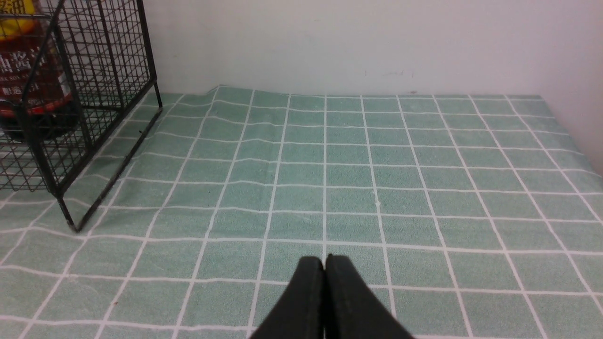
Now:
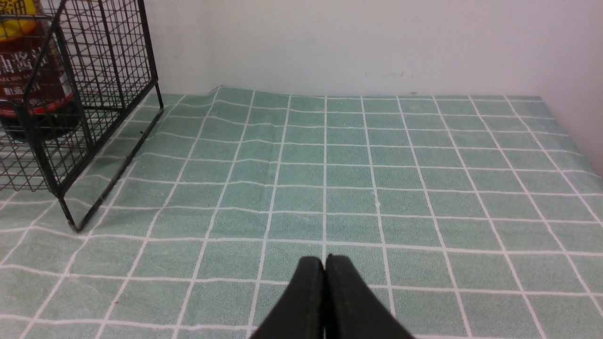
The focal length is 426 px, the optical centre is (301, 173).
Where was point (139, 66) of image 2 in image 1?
[138, 65]
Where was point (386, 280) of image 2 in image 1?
[386, 280]
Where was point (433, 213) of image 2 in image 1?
[433, 212]
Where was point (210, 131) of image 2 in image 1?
[209, 131]
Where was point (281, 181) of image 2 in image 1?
[280, 181]
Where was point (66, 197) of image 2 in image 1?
[65, 198]
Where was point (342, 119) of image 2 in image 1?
[342, 118]
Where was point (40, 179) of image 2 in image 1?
[39, 179]
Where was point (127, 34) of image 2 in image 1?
[126, 33]
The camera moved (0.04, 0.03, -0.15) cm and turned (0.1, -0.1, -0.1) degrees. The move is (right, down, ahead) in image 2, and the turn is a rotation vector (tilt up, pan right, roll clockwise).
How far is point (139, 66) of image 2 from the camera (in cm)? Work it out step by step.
In image 1: (138, 65)
Lens distortion: small
Corrected for the turn = (138, 65) rotated by (-0.1, 0.1, 0.1) degrees = (139, 66)
Disparity in x = 139 - 139 = 0 px, too small to triangulate
Depth: about 52.6 cm
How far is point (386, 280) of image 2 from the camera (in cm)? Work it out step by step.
In image 1: (386, 280)
Lens distortion: small
Corrected for the turn = (386, 280) rotated by (-0.1, 0.1, 0.1) degrees = (387, 281)
Disparity in x = 387 - 386 = 1 px, too small to triangulate
Depth: about 32.4 cm
